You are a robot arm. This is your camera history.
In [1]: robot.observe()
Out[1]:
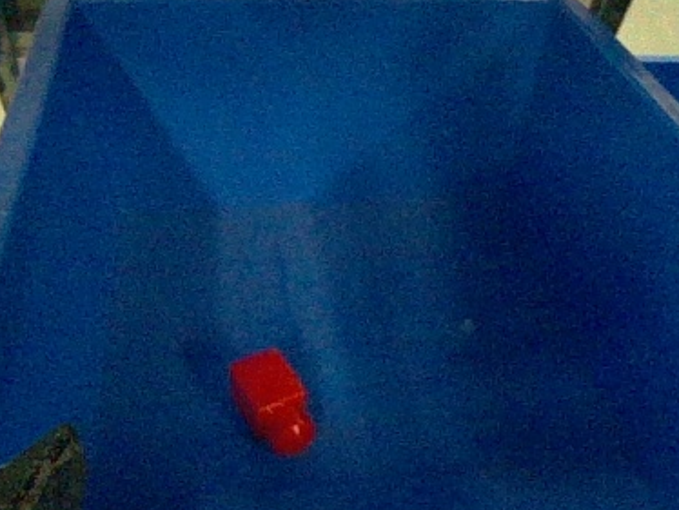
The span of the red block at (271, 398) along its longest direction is 6.3 cm.
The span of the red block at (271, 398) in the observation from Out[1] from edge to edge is 3.9 cm.
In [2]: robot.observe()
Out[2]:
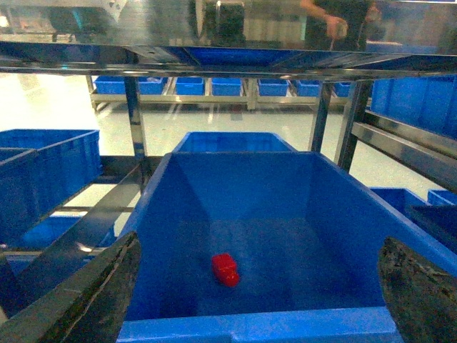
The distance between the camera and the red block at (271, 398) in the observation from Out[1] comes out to 40.2 cm.
